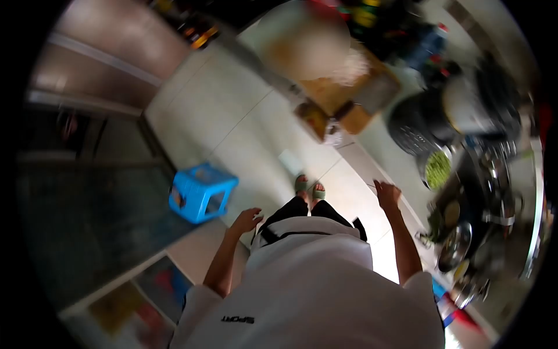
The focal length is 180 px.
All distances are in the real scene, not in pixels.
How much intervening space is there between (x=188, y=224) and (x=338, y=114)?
1.361m

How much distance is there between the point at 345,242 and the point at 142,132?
2.171 meters

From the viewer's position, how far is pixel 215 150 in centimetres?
148.2

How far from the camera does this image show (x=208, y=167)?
141.5 cm

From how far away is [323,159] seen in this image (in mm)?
1344

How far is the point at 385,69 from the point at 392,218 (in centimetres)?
55.6

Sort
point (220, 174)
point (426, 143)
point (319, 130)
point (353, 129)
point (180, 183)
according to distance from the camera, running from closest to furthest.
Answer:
point (426, 143) < point (353, 129) < point (319, 130) < point (180, 183) < point (220, 174)

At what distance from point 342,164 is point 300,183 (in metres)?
0.360

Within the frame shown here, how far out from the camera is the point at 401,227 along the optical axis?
0.438 meters

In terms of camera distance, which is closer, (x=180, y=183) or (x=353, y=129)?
(x=353, y=129)

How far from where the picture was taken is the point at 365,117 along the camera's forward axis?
55.2 centimetres

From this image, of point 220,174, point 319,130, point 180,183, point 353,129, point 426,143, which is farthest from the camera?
point 220,174

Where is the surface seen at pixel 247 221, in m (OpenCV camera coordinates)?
(-0.120, 0.162, 0.529)

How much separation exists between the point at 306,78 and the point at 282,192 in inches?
39.60

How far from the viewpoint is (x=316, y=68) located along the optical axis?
56.5 centimetres

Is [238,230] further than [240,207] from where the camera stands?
No

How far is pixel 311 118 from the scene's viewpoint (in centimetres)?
72.2

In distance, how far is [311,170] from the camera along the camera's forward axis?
139.6 centimetres

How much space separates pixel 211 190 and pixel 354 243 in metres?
1.038

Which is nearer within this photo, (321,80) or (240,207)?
(321,80)

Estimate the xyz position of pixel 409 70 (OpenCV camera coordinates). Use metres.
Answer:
(0.502, -0.402, 0.515)

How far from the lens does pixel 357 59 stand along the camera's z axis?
0.513 meters

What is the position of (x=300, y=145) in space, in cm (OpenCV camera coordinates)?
(11.0, -18.2, 137.3)
